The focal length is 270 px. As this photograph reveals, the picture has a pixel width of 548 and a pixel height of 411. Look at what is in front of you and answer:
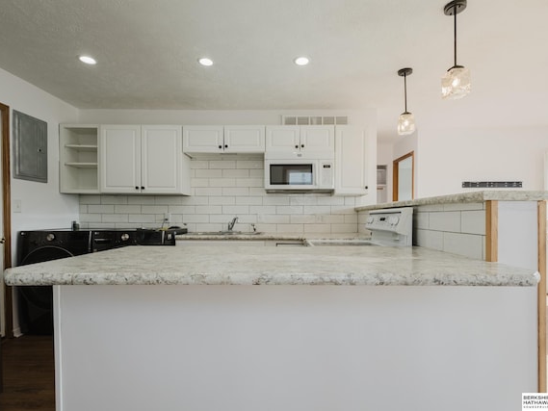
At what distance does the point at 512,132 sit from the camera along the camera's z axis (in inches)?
159

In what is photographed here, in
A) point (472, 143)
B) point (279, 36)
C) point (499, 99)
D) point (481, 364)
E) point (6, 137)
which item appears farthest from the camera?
point (472, 143)

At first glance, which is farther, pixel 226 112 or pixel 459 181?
pixel 459 181

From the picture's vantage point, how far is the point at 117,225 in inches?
132

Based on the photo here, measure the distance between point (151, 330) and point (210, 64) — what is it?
2.16 m

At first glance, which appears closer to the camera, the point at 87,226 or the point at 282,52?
the point at 282,52

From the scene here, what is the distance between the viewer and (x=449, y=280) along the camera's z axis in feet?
2.15

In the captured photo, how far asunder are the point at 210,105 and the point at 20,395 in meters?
2.87

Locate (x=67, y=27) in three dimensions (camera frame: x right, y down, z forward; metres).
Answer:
(-1.38, -1.19, 1.89)

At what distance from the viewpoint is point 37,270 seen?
28.4 inches

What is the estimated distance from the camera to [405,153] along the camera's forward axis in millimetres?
4684

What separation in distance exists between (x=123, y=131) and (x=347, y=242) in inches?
105

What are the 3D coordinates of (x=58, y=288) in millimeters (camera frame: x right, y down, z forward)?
(-675, 260, 885)

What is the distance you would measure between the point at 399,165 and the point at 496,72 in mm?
2914

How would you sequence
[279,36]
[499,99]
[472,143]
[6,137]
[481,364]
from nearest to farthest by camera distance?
[481,364] → [279,36] → [6,137] → [499,99] → [472,143]

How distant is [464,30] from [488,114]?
2203mm

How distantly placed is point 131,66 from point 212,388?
8.35 ft

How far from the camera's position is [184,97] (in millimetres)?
3001

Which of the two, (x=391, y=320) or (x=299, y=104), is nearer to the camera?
(x=391, y=320)

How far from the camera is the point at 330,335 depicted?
0.84 m

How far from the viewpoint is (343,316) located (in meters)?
0.84

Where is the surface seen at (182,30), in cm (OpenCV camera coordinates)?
(-62, -120, 190)

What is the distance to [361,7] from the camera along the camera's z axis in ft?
5.38
